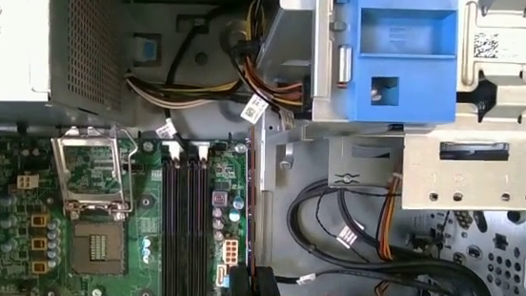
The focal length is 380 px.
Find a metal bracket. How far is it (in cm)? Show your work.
Pixel: (113, 203)
Endpoints: (58, 172), (131, 174)
Span in pixels = sqrt((131 - 58)**2 + (174 - 172)**2) = 73 px
True span ~ 5.2 cm
Depth = focal length * true span / span in pixels = 380 * 5.2 / 73 = 27.1 cm
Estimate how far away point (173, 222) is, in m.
0.29
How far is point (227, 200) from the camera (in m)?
0.29
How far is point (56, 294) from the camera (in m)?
0.30
